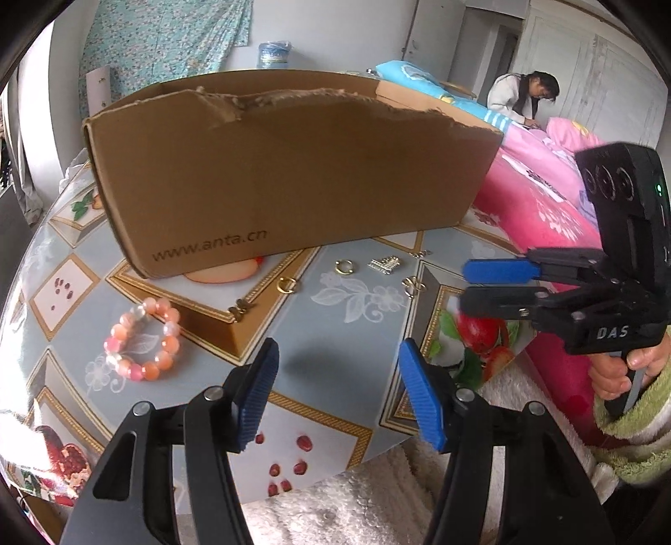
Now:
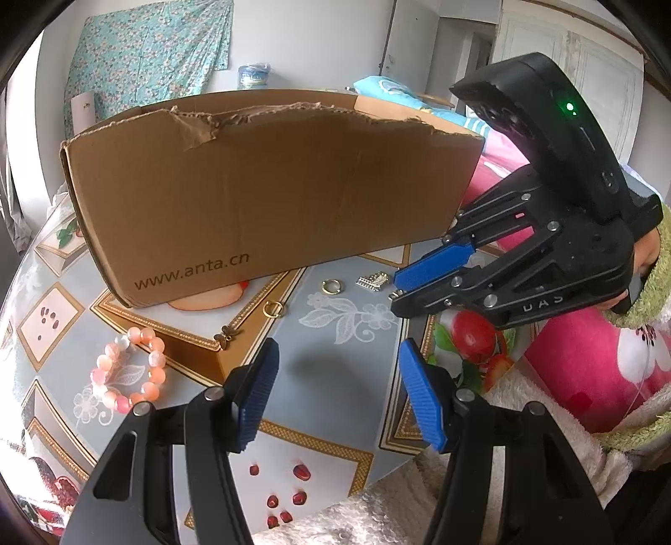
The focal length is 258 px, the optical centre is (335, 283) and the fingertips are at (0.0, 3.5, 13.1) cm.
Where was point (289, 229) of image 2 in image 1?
[308, 210]
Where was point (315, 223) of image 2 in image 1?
[334, 206]
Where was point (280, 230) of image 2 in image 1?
[299, 210]
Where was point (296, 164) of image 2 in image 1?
[318, 149]
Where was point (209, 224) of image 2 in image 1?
[230, 202]
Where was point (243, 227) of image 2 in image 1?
[264, 206]
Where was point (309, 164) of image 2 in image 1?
[331, 150]
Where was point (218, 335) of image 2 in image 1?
[232, 307]
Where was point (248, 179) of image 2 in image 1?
[271, 160]
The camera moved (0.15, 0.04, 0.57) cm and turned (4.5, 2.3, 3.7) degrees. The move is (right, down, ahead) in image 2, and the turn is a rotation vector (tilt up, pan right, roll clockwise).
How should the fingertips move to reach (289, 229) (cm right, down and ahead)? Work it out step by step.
Same point in image 1: (308, 210)
Lens distortion: small
Corrected for the turn = (308, 210) rotated by (-4.5, -2.3, -3.7) degrees = (294, 233)
Parallax in x = 294 − 289 = 5 px, too small to triangulate
Depth ≈ 15.0 cm
Right of the camera = (x − centre x) × depth ÷ focal length = (289 − 335) × 15.0 ÷ 258 = -2.7 cm
Down from the camera = (y − centre y) × depth ÷ focal length = (229 − 283) × 15.0 ÷ 258 = -3.1 cm
Offset = (right, down, depth) − fingertips = (-2.7, -3.1, 15.0) − (0.0, 3.5, 13.1) = (-2.7, -6.6, 1.9) cm
Would the fingertips close on that exact spot? no
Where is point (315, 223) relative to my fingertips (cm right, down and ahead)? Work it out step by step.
Same point in image 1: (334, 206)
Lens distortion: small
Corrected for the turn = (334, 206) rotated by (-4.5, -2.3, -3.7) degrees = (320, 228)
Parallax in x = 320 − 315 = 5 px, too small to triangulate
Depth ≈ 15.7 cm
Right of the camera = (x − centre x) × depth ÷ focal length = (315 − 335) × 15.7 ÷ 258 = -1.2 cm
Down from the camera = (y − centre y) × depth ÷ focal length = (223 − 283) × 15.7 ÷ 258 = -3.7 cm
Offset = (right, down, depth) − fingertips = (-1.2, -3.7, 15.7) − (0.0, 3.5, 13.1) = (-1.2, -7.2, 2.6) cm
Would the fingertips close on that exact spot? no
